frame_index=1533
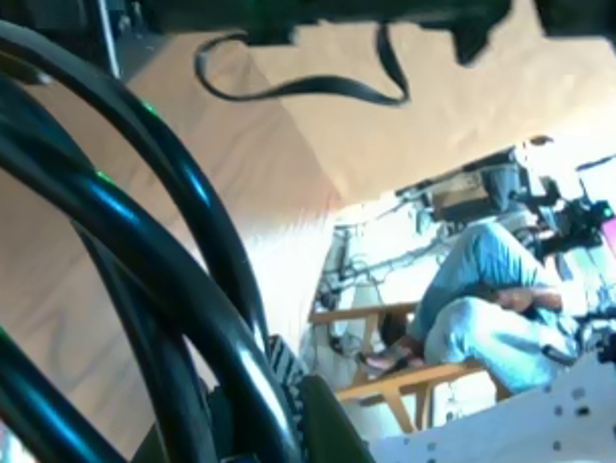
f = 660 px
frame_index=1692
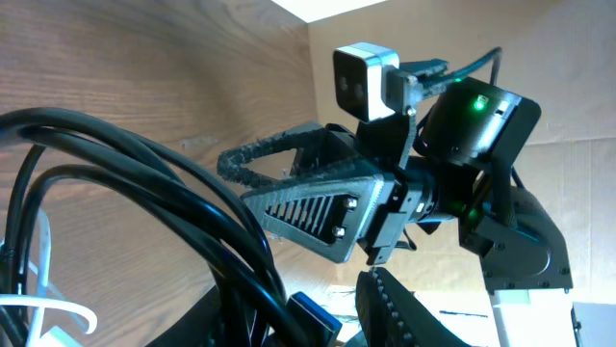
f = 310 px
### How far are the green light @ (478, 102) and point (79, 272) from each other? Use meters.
approximately 0.41 m

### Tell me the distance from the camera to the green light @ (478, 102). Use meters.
approximately 0.23 m

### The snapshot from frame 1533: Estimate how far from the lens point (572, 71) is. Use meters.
approximately 0.85 m

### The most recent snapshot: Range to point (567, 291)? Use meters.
approximately 0.23 m

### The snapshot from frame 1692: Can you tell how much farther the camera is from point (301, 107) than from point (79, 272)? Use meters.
approximately 0.52 m

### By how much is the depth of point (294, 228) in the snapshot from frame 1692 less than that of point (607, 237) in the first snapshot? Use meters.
2.09 m

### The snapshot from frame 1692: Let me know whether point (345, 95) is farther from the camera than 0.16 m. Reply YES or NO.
YES

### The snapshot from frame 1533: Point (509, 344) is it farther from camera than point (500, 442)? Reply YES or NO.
YES

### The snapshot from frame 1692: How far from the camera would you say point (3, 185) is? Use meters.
approximately 0.28 m

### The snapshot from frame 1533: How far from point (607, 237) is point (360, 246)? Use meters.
approximately 1.19 m

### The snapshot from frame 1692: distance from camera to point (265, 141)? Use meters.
approximately 0.22 m

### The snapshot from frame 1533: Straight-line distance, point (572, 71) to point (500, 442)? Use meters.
approximately 0.60 m

